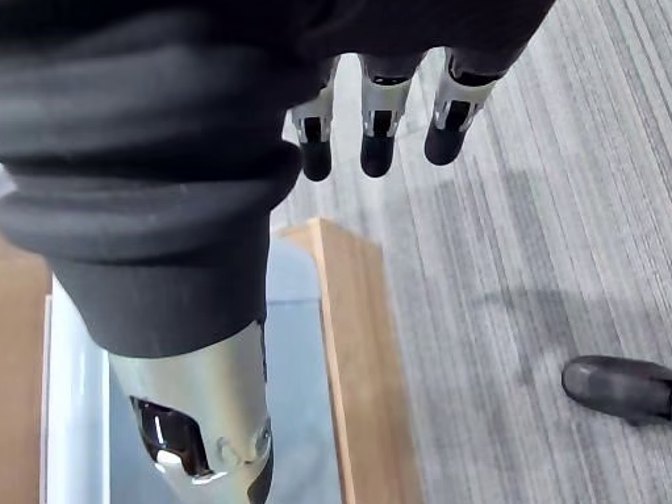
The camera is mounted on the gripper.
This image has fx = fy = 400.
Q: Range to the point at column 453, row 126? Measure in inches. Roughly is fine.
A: 6
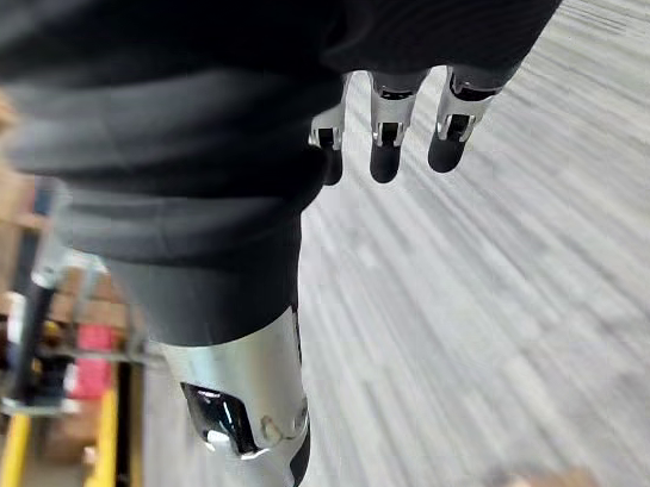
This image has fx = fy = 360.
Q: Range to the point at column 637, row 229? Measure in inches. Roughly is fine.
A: 21
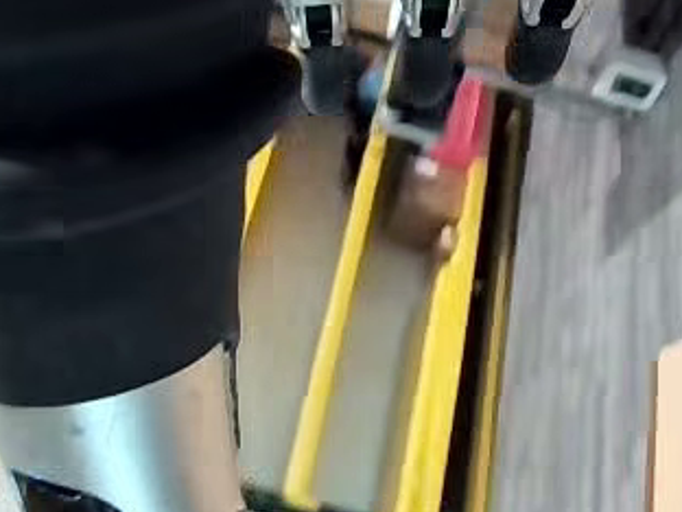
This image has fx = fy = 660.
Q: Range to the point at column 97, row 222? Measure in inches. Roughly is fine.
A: 2
